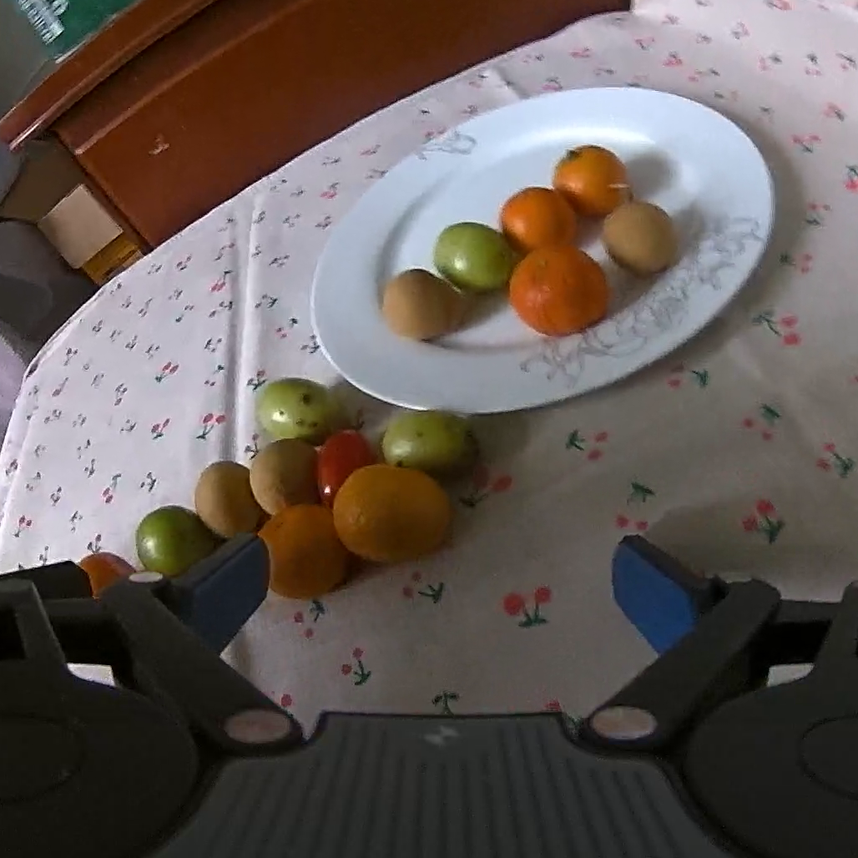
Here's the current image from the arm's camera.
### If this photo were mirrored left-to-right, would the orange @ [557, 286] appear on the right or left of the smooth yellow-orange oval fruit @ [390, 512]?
left

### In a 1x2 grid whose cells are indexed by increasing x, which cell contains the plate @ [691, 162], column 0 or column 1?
column 1

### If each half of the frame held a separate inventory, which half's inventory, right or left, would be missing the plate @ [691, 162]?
left

